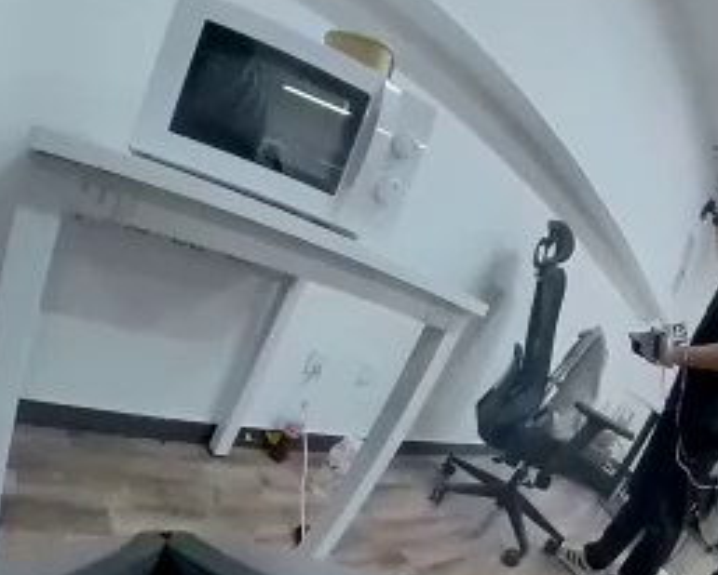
**Distance, the spot at pixel 6,210 to the spot at pixel 233,26 (inches)? Tell me briefly.**
About 25.5 in, straight-line.

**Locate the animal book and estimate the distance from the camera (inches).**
I can't tell, because I don't see any animal book.

**Figure out the depth difference between the spot at pixel 493,568 and the closer spot at pixel 118,495
[inches] Tell me briefly.**
About 25.1 in.

**how far away is the microwave near 283,121 from the camera in this shot
[inches] Tell me briefly.**
Estimated at 23.2 in.

